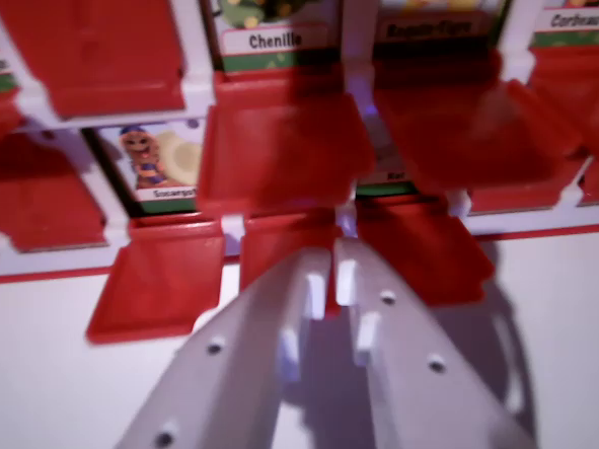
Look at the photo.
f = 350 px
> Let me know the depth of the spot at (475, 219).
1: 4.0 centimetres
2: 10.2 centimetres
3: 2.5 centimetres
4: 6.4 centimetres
2
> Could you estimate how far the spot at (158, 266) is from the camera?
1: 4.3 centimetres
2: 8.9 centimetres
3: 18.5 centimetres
2
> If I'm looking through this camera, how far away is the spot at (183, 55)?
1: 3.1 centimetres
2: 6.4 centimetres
2
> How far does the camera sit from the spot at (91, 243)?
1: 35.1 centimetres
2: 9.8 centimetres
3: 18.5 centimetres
2
